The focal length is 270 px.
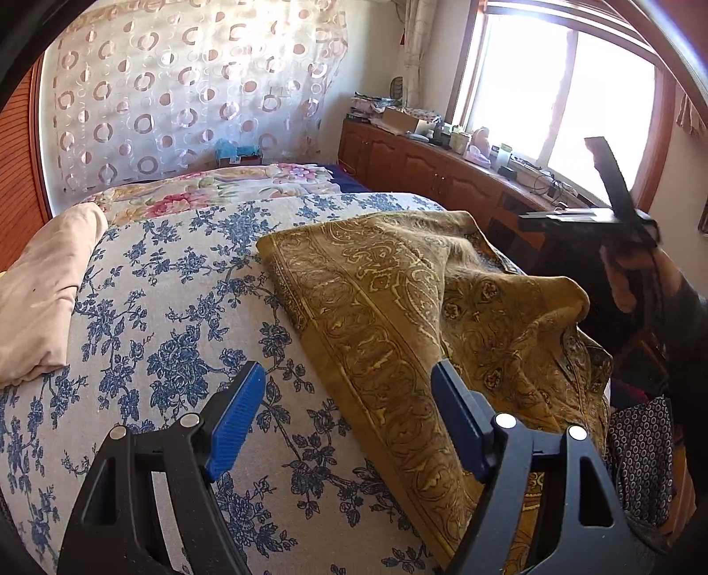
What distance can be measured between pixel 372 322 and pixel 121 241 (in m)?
0.328

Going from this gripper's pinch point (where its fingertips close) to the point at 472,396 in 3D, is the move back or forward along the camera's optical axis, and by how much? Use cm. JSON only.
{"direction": "back", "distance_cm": 4.9}

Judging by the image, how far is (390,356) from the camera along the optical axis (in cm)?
17.5

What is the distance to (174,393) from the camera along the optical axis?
6.12 inches

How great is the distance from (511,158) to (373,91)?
4.356 feet

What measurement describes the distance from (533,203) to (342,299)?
1.323m

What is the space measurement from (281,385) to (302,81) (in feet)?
7.167

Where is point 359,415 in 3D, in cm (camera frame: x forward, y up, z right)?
(16.4, -7.5, 0.8)

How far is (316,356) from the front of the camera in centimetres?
19.7

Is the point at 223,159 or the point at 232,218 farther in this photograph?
the point at 223,159

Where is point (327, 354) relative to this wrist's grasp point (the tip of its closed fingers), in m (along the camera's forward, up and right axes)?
(0.062, -0.005, -0.014)

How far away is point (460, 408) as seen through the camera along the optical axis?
79 millimetres

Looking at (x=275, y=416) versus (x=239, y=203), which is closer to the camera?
(x=275, y=416)

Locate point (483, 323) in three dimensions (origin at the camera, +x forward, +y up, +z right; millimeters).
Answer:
(246, -25, 134)

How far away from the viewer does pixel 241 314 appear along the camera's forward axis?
0.723ft

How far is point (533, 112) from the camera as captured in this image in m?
1.141

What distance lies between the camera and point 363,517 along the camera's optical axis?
124 mm

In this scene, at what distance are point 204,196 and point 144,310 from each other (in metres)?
0.974

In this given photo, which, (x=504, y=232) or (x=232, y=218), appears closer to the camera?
(x=232, y=218)

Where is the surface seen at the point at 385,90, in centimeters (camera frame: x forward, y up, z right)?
(189.4, 183.2, 33.6)

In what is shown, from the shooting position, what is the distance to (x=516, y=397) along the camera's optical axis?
0.184m

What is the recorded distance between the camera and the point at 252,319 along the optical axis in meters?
0.219

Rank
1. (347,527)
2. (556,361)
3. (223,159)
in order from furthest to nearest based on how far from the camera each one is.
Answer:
1. (223,159)
2. (556,361)
3. (347,527)

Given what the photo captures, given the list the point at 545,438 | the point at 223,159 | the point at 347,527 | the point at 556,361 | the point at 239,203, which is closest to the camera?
the point at 545,438

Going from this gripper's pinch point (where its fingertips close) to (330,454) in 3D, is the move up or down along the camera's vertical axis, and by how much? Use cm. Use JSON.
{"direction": "down", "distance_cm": 6.3}

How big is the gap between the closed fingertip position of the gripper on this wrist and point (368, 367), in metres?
0.049

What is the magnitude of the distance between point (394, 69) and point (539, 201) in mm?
1696
